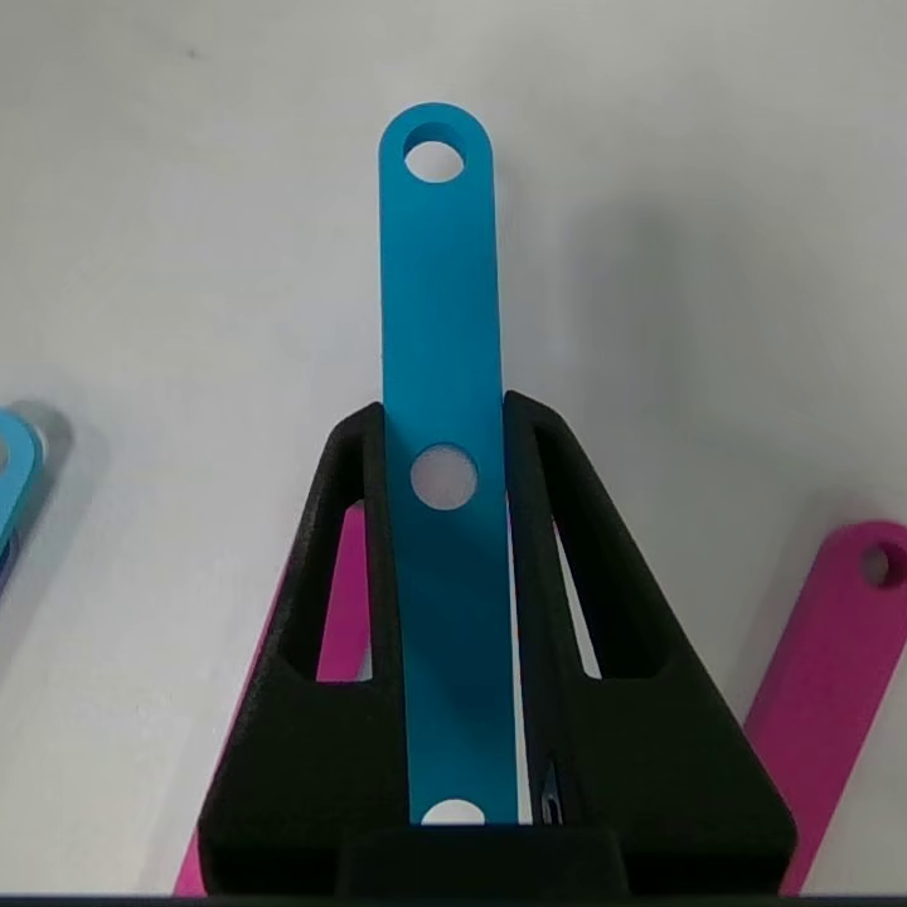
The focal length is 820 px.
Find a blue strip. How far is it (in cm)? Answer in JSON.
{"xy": [444, 416], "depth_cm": 12.7}
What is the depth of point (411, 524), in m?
0.125
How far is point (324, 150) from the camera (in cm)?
17.7
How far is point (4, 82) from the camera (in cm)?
18.7
